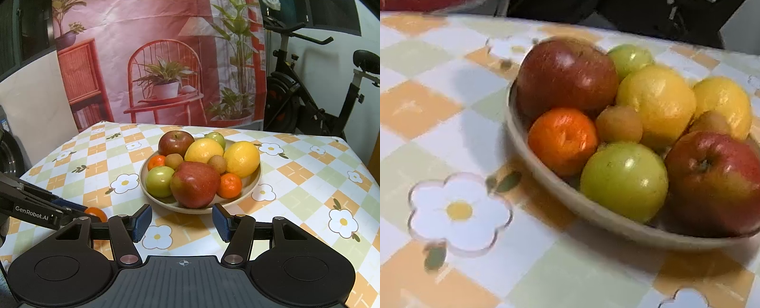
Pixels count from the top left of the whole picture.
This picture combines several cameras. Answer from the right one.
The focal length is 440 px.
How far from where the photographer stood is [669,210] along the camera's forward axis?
10.10 inches

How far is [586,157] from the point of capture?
0.809 ft

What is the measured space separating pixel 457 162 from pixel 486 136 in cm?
3.3

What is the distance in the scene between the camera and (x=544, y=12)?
1.40m

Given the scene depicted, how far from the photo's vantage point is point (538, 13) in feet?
4.62

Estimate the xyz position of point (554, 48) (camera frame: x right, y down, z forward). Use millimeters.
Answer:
(-10, -66, 270)

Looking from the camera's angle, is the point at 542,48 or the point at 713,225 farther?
the point at 542,48

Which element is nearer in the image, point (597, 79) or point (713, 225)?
point (713, 225)

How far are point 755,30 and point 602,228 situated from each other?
1336 mm

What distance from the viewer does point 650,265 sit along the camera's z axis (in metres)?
0.23

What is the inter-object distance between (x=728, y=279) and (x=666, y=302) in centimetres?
5.0

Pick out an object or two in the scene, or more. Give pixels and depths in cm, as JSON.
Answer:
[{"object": "beige bowl", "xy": [633, 228], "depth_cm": 21.7}]

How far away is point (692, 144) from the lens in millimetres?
237

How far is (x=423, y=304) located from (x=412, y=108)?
0.15 meters

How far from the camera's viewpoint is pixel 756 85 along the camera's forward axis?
0.50 metres

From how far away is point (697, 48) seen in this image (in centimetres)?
53.8

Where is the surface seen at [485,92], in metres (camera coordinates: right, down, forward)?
(-0.062, -0.047, 0.323)

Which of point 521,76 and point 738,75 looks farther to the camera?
point 738,75
